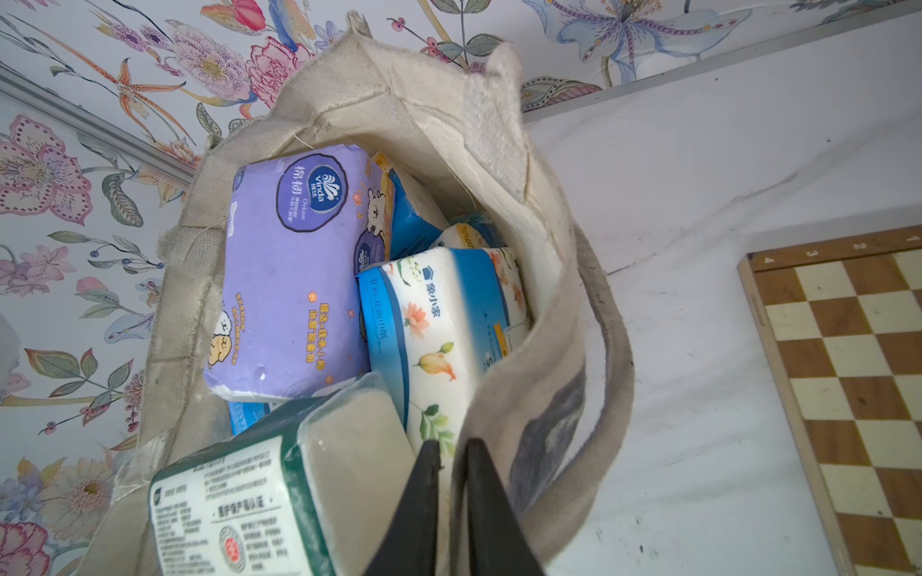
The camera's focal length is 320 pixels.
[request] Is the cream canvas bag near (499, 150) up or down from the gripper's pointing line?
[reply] up
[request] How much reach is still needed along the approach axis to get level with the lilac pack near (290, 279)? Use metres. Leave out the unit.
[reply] 0.096
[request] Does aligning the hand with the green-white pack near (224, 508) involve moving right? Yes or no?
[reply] no
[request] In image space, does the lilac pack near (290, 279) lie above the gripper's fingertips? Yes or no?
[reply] yes
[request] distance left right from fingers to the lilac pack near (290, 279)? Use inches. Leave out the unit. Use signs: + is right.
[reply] -3.5
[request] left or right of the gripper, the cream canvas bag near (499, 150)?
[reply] right
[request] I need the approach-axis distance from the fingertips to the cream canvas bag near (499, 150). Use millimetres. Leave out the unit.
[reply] 79
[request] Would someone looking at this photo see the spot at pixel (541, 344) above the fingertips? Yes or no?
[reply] yes
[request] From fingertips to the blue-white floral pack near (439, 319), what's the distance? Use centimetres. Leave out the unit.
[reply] 6.4
